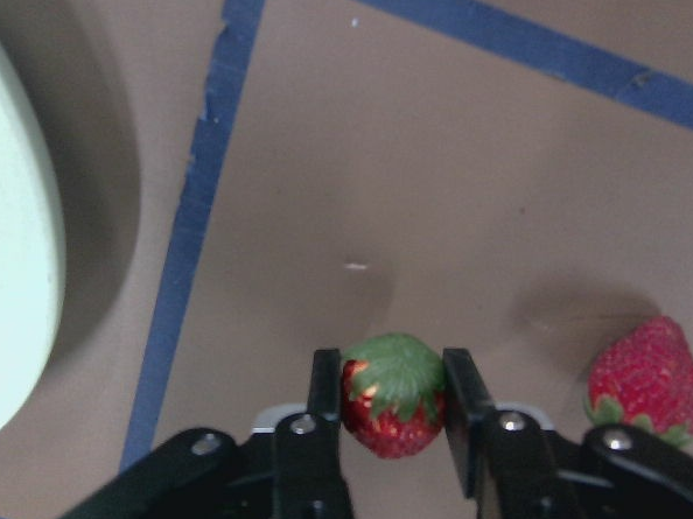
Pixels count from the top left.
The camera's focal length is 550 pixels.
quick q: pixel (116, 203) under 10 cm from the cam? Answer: no
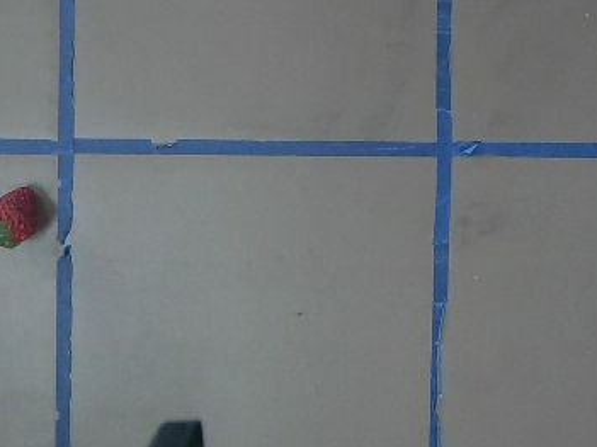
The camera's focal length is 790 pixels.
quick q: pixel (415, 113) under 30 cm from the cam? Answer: no
